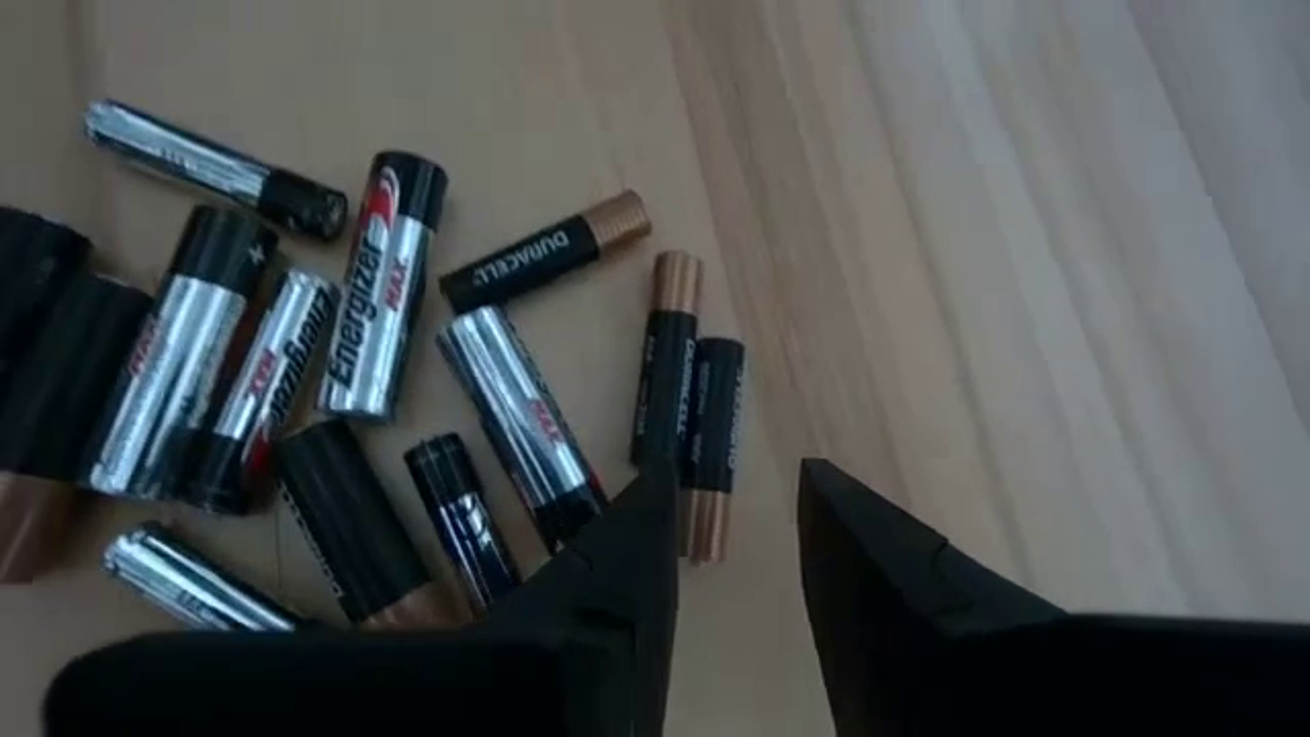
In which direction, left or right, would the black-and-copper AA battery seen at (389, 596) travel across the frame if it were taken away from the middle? Left
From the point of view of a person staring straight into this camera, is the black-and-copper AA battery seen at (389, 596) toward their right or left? Right
